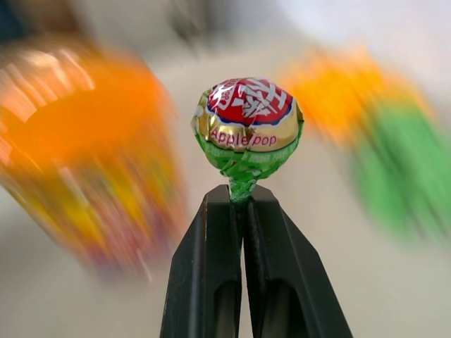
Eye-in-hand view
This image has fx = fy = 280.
- What is the depth value of the green-wrapped lollipop at (248, 121) in inches? Format: JSON
- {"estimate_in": 2.7}
- What's the green-wrapped lollipop at (248, 121)'s width in inches? Format: JSON
- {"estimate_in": 1.1}
